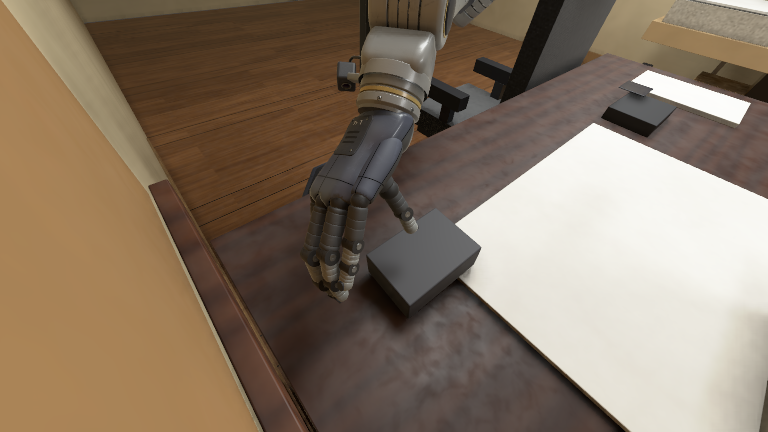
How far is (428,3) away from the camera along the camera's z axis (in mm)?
227

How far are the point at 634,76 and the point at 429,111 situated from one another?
758 mm

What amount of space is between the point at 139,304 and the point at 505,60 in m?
4.020

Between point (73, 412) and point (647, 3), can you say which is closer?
point (73, 412)

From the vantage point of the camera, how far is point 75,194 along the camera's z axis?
11.1 cm

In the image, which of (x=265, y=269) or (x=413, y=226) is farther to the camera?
(x=265, y=269)

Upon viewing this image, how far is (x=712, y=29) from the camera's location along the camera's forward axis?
1.937 metres

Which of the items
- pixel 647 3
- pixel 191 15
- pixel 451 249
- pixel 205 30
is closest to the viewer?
pixel 451 249

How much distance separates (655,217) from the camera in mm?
522

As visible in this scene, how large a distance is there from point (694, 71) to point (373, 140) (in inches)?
167.68

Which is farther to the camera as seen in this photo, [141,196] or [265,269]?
[265,269]

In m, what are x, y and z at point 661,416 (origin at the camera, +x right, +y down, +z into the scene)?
(0.304, 0.220, 0.311)

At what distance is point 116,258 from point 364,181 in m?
0.148

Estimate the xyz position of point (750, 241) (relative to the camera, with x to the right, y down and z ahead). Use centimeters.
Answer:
(64.2, 4.5, 49.7)

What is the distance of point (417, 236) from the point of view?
0.396 meters

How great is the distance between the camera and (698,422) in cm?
30.9

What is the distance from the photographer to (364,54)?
240 millimetres

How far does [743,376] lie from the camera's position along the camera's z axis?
0.345 metres

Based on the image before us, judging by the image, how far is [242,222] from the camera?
1.478m

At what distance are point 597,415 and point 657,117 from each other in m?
0.801

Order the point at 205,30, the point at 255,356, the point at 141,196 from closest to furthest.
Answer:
the point at 255,356 → the point at 141,196 → the point at 205,30

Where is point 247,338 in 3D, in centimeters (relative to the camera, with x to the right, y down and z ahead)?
(-10.4, 9.3, 21.6)

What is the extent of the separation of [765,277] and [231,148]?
2.229m
